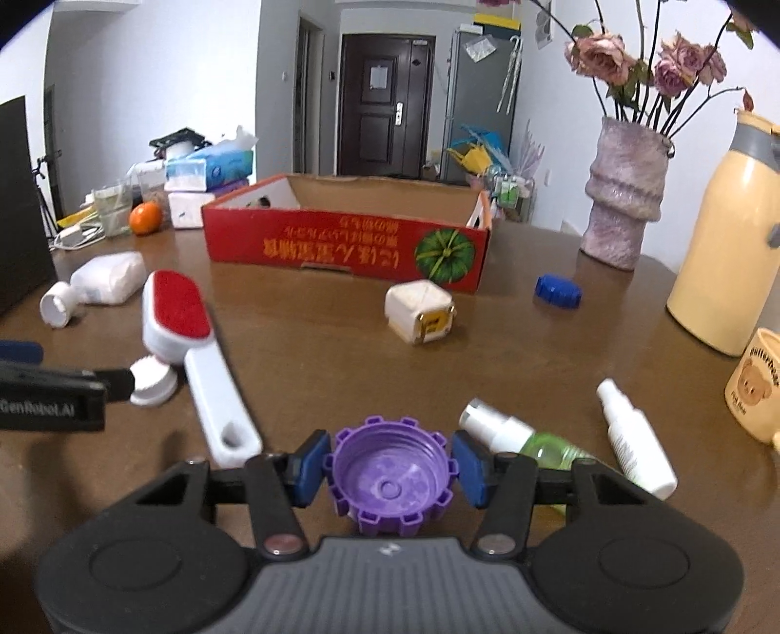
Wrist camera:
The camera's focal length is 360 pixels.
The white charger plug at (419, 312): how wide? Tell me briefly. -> I'd say 5.8 cm.
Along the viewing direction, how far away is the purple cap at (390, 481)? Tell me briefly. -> 13.3 cm from the camera.
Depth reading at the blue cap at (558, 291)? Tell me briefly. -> About 36.1 cm from the camera.
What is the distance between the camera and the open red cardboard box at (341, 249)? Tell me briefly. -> The depth is 36.6 cm.
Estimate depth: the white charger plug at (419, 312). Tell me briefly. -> Roughly 27.1 cm.
